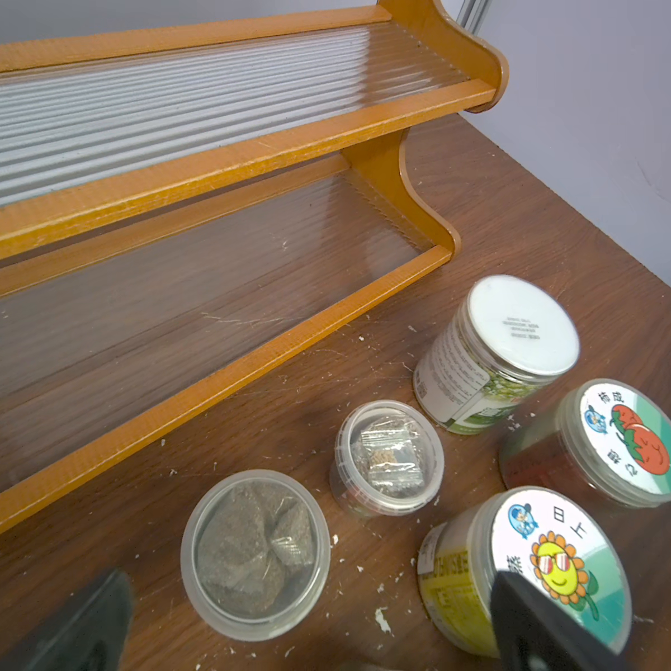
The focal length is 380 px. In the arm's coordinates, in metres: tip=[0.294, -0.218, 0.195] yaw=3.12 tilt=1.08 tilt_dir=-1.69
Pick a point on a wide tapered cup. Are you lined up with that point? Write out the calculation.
Wide tapered cup: at (256, 552)
Going straight down, the gripper lands at: (263, 608)
Error right in the picture ≈ -0.006 m
Error up in the picture ≈ 0.025 m
Picture right, in the arm's axes = (cos(yaw), sin(yaw)) = (cos(3.12), sin(3.12)) = (-1.000, 0.022)
Picture up, in the arm's axes = (-sin(yaw), cos(yaw)) = (-0.022, -1.000)
Move = error right × picture right + error up × picture up = -0.006 × (-1.000, 0.022) + 0.025 × (-0.022, -1.000) = (0.005, -0.025) m
New position = tip + move = (0.294, -0.218) + (0.005, -0.025) = (0.299, -0.243) m
Length of the move = √(0.005² + (-0.025)²) = 0.025 m
Lined up (within 0.02 m)? 0.025 ≥ 0.02, so no
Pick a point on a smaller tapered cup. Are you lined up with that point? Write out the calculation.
Smaller tapered cup: at (385, 459)
Going straight down, the gripper lands at: (263, 608)
Error right in the picture ≈ 0.072 m
Error up in the picture ≈ 0.077 m
Picture right, in the arm's axes = (cos(yaw), sin(yaw)) = (cos(3.12), sin(3.12)) = (-1.000, 0.022)
Picture up, in the arm's axes = (-sin(yaw), cos(yaw)) = (-0.022, -1.000)
Move = error right × picture right + error up × picture up = 0.072 × (-1.000, 0.022) + 0.077 × (-0.022, -1.000) = (-0.074, -0.075) m
New position = tip + move = (0.294, -0.218) + (-0.074, -0.075) = (0.220, -0.293) m
Length of the move = √((-0.074)² + (-0.075)²) = 0.105 m
Lined up (within 0.02 m)? 0.105 ≥ 0.02, so no
